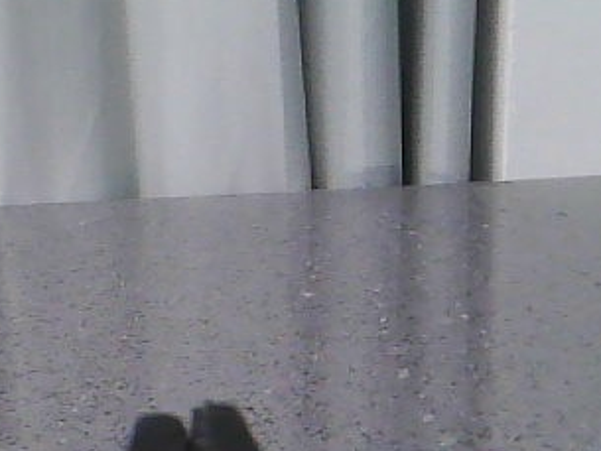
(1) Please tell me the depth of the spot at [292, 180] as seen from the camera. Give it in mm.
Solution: 759
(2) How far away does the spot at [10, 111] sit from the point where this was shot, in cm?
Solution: 71.7
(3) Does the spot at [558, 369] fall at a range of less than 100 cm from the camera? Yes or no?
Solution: yes
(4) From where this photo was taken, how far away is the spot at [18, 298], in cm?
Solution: 53.5
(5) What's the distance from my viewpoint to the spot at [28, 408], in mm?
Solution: 401
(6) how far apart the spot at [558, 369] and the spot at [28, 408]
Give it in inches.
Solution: 9.1
